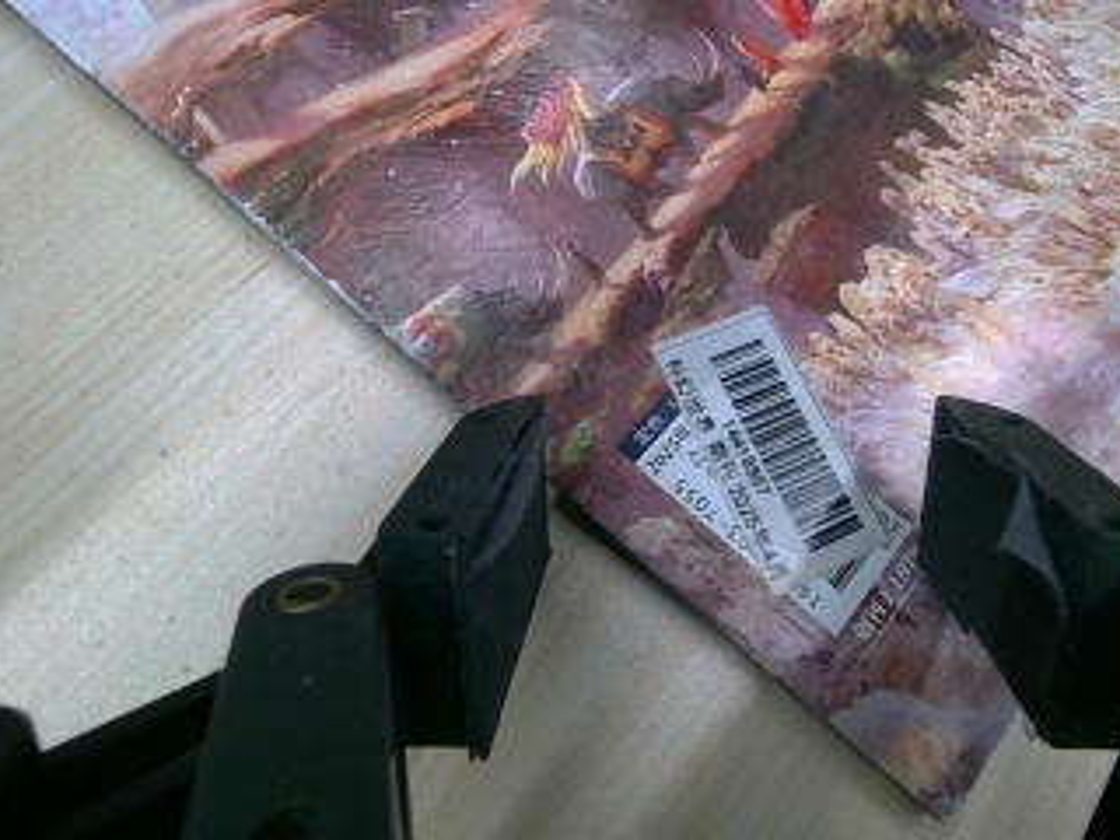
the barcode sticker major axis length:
42 millimeters
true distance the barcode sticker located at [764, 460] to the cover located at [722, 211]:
44 millimeters
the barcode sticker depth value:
116 millimeters
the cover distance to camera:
130 millimeters
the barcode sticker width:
20 millimeters
